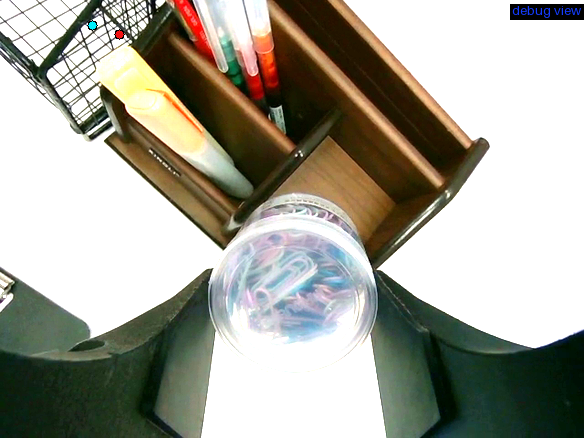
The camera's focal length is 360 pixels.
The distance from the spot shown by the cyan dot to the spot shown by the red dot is 22mm.
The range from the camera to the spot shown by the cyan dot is 281mm.
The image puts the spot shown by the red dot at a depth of 281mm.
